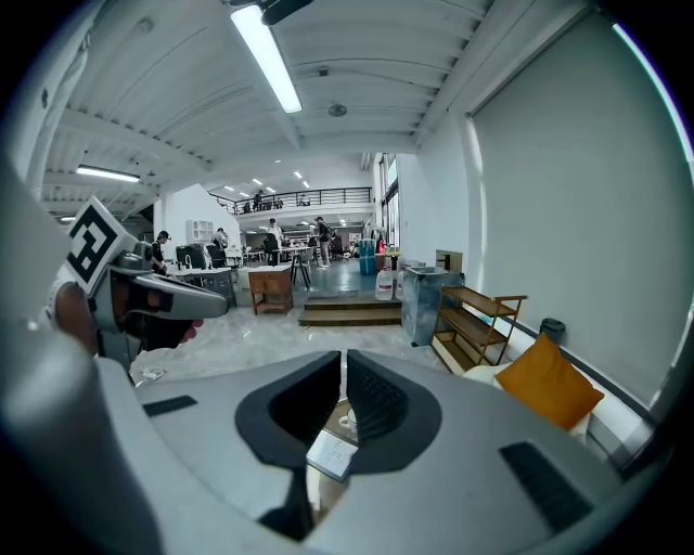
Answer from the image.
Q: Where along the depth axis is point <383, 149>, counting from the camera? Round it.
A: 7ft
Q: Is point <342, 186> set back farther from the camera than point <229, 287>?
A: Yes
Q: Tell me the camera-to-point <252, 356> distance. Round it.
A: 5ft
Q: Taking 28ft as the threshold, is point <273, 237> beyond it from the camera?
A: No
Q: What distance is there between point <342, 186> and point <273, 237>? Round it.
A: 10ft
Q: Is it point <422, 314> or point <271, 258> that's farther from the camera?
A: Point <271, 258>
